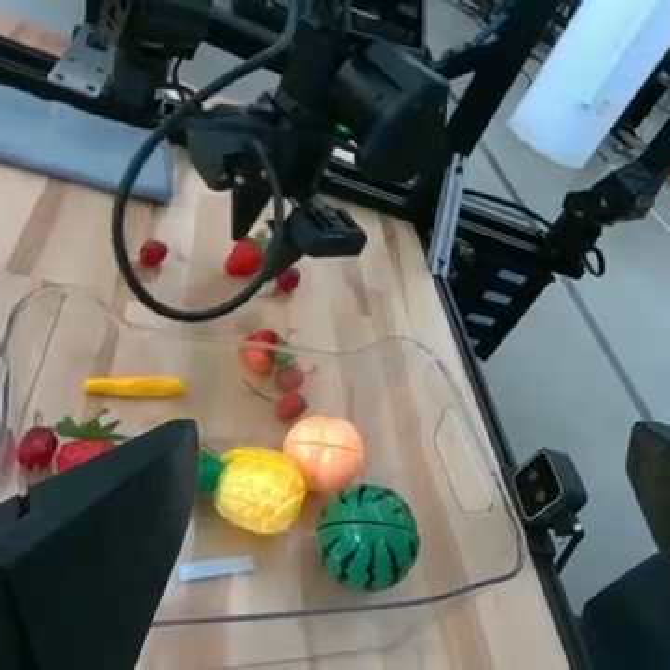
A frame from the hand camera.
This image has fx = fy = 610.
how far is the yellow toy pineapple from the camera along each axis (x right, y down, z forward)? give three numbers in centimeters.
(-6.0, 8.9, 35.1)
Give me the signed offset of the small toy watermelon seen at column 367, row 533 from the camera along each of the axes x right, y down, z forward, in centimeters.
(0.3, 11.0, 34.6)
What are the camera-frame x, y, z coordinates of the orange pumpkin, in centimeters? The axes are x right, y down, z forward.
(-2.5, 6.6, 38.8)
